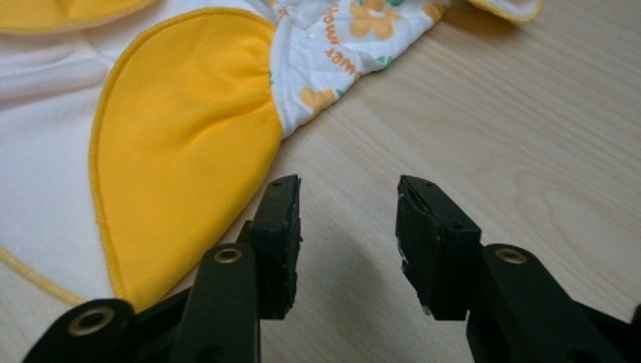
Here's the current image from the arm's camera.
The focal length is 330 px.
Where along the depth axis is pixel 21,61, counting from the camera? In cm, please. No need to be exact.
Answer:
16 cm
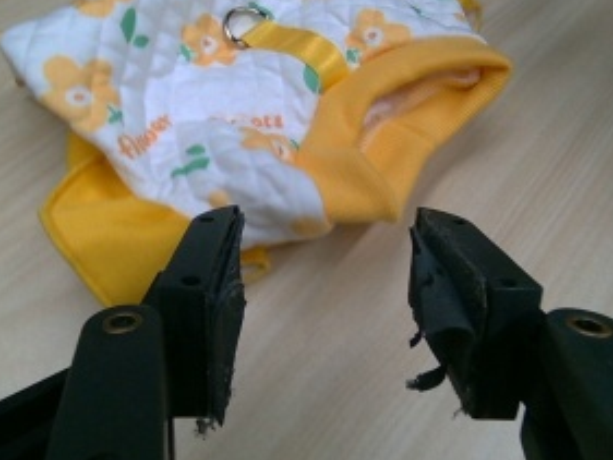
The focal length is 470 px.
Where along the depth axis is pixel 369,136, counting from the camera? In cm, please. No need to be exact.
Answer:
19 cm
